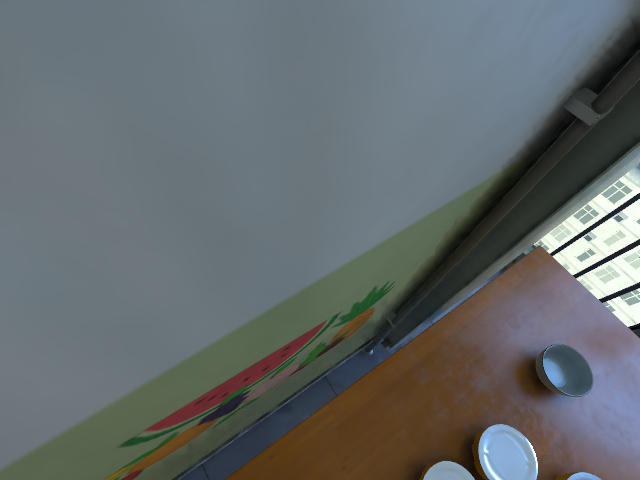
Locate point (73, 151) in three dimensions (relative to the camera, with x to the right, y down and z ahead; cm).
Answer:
(-8.3, -3.0, 11.2)

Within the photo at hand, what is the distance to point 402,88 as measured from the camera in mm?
191

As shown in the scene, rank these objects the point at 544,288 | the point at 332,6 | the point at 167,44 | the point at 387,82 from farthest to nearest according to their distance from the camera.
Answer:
the point at 544,288 > the point at 387,82 > the point at 332,6 > the point at 167,44

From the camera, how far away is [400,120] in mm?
216

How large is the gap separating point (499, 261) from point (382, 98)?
58.7 centimetres

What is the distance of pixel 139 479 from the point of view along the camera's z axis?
78.2cm

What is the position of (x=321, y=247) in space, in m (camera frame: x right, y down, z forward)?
(0.001, 0.007, 0.309)

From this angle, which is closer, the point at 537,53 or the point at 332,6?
the point at 332,6

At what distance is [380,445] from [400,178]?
0.728 m

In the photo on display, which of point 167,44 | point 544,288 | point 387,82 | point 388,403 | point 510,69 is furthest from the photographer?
point 544,288

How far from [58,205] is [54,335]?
0.100 m

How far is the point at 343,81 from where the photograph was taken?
159 mm

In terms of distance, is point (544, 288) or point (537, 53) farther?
point (544, 288)

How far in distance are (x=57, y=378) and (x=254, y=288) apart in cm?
14.5

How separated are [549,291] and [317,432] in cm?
78.7

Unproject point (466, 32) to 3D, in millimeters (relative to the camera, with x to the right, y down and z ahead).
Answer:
(81, -115, 185)

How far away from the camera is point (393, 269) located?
0.587 meters

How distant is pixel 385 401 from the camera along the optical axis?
826mm

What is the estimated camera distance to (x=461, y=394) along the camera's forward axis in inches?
33.29

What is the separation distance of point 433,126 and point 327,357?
0.968 m

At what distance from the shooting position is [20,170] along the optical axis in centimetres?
10.7

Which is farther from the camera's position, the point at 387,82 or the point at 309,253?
the point at 309,253

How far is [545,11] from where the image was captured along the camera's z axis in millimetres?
215
